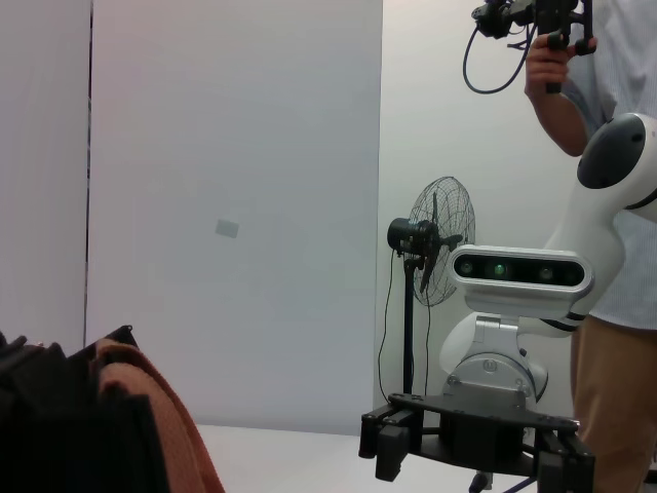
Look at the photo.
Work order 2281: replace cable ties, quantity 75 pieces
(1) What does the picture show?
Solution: A white robot arm with a camera and a black gripper is over a white surface, with a black fan and a person holding a black device behind it.
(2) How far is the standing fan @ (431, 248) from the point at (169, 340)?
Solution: About 1.90m apart.
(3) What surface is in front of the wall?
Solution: A plain white surface
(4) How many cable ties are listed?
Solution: The work order lists 75 pieces.
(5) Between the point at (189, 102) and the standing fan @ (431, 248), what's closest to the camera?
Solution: That would be the point at (189, 102).
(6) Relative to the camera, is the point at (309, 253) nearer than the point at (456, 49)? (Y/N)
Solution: Y
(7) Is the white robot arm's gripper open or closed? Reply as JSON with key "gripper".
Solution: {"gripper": "open"}
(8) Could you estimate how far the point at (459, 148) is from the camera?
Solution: Its depth is about 2.49m.
